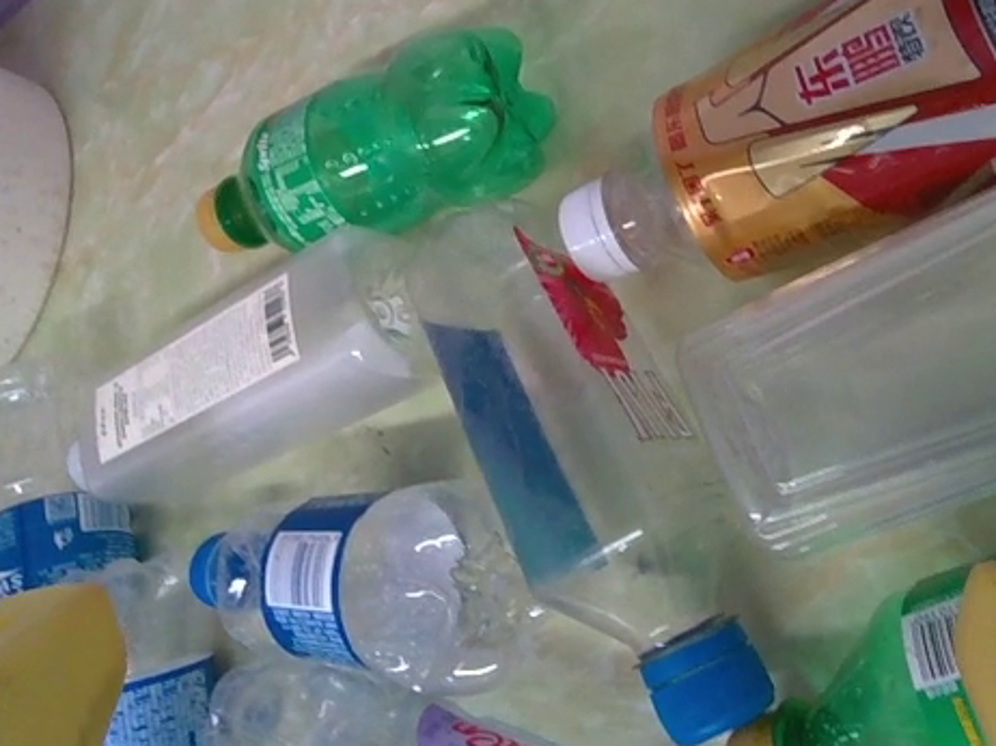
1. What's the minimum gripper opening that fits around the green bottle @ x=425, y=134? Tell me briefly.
Close to 2.2 in.
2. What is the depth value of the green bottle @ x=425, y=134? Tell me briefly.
10.9 in.
